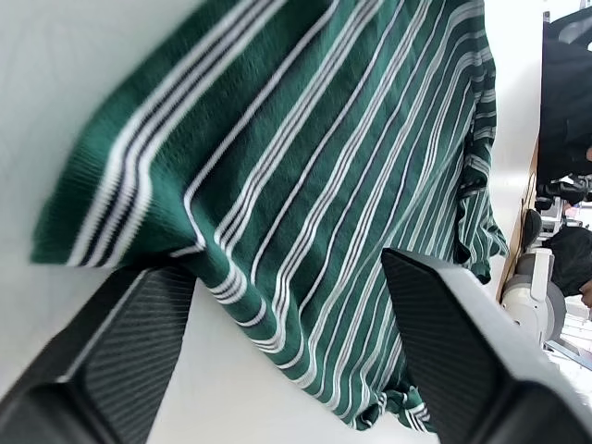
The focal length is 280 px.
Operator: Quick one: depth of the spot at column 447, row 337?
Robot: around 6.6 centimetres
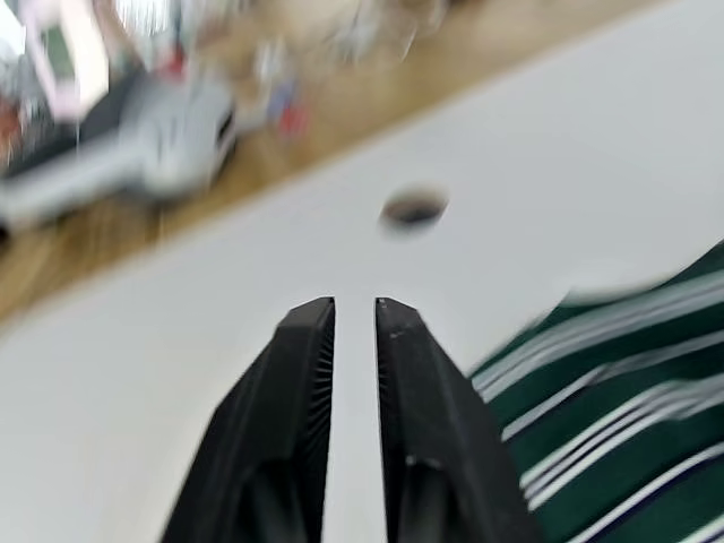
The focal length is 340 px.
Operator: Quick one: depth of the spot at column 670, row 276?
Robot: around 17.1 centimetres
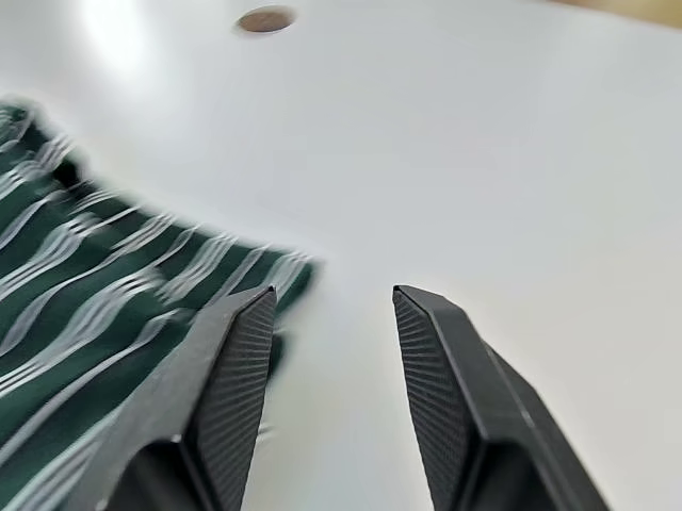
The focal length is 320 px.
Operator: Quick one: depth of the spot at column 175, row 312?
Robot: around 13.8 centimetres
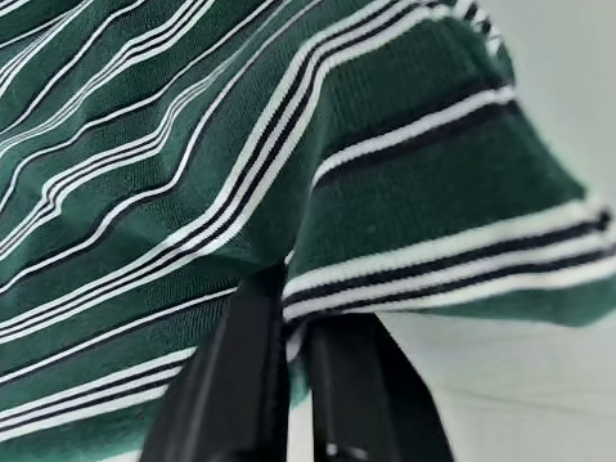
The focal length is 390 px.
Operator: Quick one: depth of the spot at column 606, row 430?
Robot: around 10.2 centimetres
